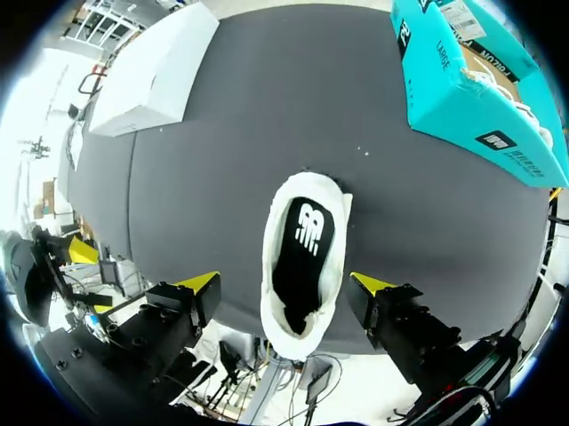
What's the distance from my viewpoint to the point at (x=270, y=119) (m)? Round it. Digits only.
0.26

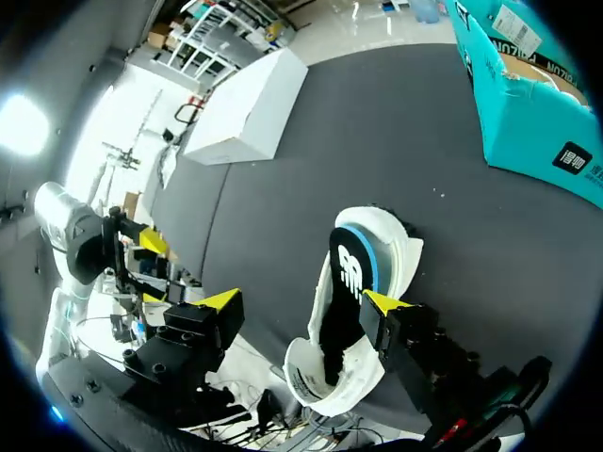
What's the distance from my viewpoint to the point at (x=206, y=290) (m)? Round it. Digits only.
0.49

